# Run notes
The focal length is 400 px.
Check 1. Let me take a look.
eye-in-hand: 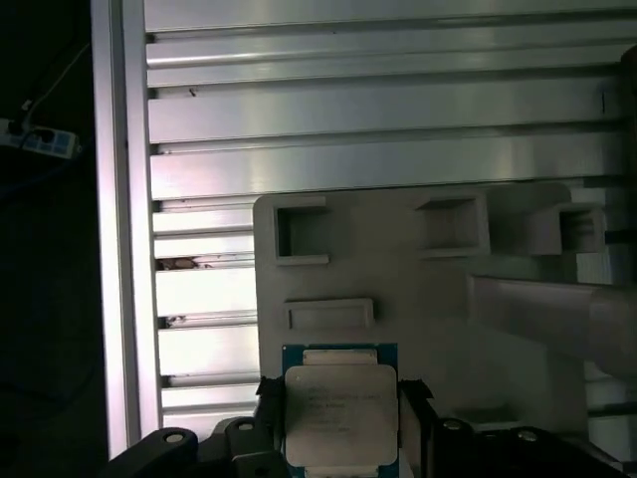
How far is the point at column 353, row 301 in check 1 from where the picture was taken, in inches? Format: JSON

{"estimate_in": 10}

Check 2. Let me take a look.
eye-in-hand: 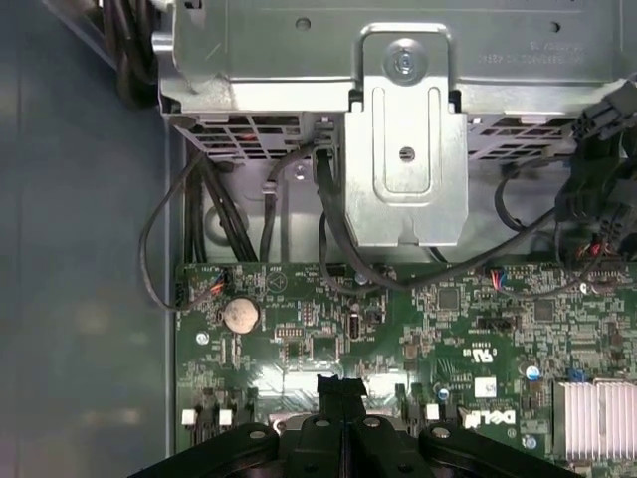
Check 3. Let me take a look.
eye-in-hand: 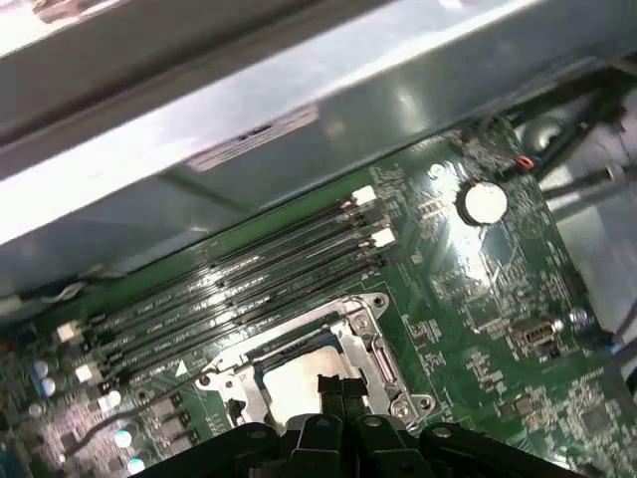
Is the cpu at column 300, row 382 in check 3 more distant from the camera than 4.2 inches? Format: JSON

{"estimate": true}

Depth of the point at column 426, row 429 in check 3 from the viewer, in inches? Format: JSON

{"estimate_in": 4}

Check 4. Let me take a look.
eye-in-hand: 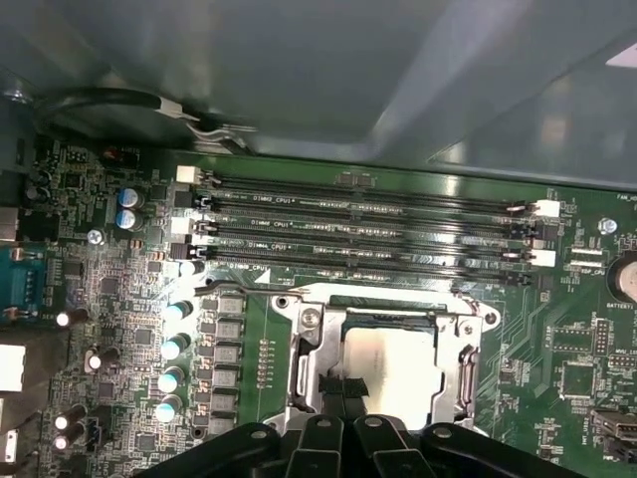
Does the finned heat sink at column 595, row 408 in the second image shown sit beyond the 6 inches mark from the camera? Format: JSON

{"estimate": true}

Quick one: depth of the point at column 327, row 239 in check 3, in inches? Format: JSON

{"estimate_in": 8}

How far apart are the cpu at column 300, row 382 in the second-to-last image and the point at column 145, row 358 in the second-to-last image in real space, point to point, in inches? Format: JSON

{"estimate_in": 3}

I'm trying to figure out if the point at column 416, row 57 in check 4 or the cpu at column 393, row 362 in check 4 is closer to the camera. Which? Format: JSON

{"estimate": "point at column 416, row 57 in check 4"}

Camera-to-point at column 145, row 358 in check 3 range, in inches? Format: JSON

{"estimate_in": 8}

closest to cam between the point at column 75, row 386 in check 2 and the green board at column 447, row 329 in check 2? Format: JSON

{"estimate": "point at column 75, row 386 in check 2"}

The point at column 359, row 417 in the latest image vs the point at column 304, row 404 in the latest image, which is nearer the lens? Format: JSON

{"estimate": "point at column 359, row 417 in the latest image"}

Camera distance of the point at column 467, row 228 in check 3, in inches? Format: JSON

{"estimate_in": 8}

